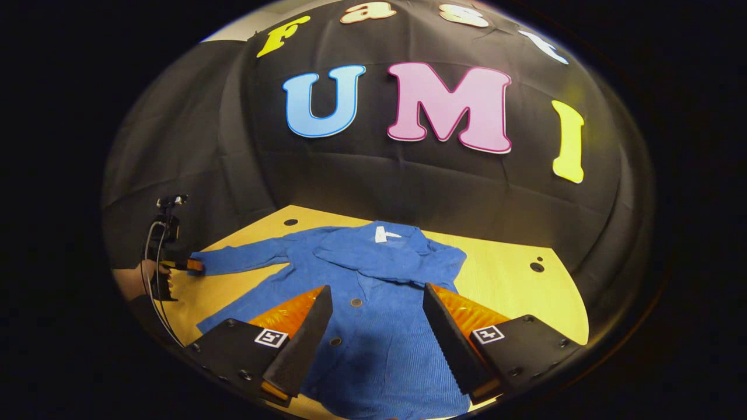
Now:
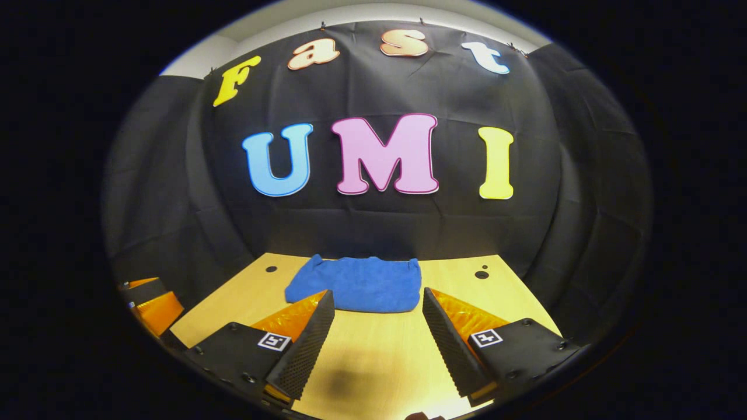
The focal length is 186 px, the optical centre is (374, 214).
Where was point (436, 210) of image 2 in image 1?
[503, 177]
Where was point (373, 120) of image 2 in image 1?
[437, 67]
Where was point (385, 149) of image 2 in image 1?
[451, 96]
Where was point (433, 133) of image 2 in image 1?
[507, 91]
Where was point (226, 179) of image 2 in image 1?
[259, 122]
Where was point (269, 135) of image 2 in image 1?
[315, 76]
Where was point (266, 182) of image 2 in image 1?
[303, 121]
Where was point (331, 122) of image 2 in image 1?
[388, 65]
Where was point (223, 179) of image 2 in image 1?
[256, 122]
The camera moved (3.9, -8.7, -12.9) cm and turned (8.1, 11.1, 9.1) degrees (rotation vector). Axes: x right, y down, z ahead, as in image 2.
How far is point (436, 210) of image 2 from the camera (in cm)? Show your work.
In image 1: (503, 177)
Lens distortion: too large to triangulate
Depth by eye ~ 65.0 cm
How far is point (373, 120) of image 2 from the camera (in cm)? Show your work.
In image 1: (437, 67)
Lens distortion: too large to triangulate
Depth by eye ~ 56.5 cm
